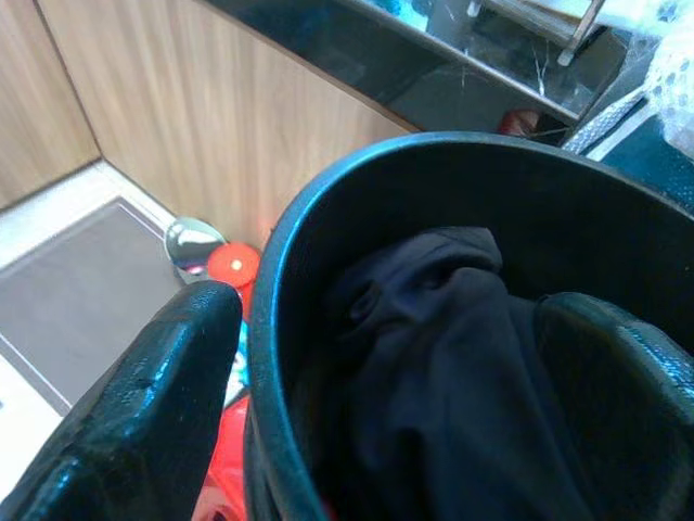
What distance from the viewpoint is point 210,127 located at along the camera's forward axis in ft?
2.65

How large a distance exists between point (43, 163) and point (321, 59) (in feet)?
2.97

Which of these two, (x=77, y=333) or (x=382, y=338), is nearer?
(x=382, y=338)

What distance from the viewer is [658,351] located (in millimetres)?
69

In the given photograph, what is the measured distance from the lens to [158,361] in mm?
65

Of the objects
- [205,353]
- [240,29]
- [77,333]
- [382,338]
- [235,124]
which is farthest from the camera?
[77,333]

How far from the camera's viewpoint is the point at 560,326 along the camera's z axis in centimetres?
9.3

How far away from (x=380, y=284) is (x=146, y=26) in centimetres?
73.0

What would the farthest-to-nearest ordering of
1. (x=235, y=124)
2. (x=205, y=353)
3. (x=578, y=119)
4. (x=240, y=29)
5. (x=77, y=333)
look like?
(x=77, y=333), (x=235, y=124), (x=240, y=29), (x=578, y=119), (x=205, y=353)

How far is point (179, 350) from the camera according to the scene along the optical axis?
0.07 m

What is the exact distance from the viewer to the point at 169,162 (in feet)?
3.27

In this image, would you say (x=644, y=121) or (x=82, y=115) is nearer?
(x=644, y=121)

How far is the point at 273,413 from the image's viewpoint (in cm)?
11.5

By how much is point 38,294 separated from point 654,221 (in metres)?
1.24

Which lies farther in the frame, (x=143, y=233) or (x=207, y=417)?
(x=143, y=233)

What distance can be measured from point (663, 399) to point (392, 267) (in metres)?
0.21

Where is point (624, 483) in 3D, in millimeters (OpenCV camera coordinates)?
(44, 37, 72)

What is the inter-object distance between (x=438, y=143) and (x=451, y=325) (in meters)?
0.11

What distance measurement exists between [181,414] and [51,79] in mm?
1209

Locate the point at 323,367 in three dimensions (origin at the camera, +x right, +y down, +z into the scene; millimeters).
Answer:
(-20, 64, 265)

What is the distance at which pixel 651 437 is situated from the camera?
6.6 centimetres

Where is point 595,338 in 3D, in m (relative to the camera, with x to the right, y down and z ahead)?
(0.044, 0.014, 0.080)

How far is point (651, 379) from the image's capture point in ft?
0.22
